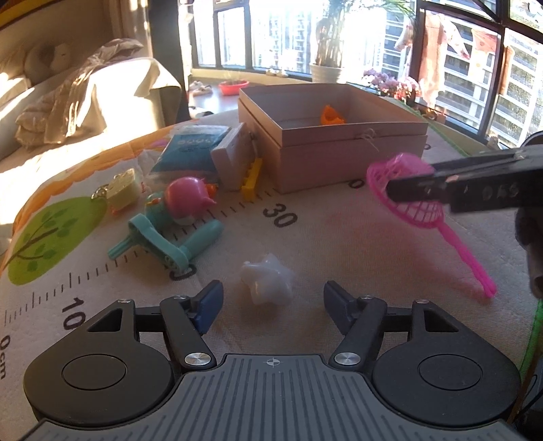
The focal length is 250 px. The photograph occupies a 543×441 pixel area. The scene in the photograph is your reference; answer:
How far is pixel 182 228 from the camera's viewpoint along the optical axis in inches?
8.60

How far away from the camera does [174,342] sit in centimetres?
6.7

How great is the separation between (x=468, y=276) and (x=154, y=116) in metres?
0.97

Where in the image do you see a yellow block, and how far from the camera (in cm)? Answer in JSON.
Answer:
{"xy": [251, 178], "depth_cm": 25.0}

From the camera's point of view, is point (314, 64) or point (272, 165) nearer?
point (272, 165)

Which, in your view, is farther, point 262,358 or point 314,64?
point 314,64

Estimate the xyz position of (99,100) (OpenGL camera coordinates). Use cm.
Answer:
(-55.6, 39.7, -60.4)

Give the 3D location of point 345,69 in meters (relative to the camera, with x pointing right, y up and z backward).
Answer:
(0.591, 1.250, -1.708)

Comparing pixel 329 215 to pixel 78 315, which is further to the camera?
pixel 329 215

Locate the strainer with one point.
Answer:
[417, 213]

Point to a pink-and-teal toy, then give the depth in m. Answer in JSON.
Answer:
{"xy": [185, 204], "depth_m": 0.205}

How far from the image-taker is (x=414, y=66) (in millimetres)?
1488

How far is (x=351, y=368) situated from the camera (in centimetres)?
5.7

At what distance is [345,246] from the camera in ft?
0.66

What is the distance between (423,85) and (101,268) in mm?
2264

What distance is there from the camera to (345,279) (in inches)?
7.02

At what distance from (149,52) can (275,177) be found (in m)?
1.09

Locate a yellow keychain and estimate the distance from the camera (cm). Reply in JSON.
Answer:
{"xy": [122, 192], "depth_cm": 21.9}

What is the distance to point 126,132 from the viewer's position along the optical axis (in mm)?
738

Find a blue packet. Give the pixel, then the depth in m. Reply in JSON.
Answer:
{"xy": [190, 149], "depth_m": 0.248}

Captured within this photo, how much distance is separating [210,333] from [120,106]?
33.17 inches

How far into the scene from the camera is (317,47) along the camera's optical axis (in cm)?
170.0

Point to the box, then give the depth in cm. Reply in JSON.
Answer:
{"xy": [353, 163], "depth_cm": 25.5}
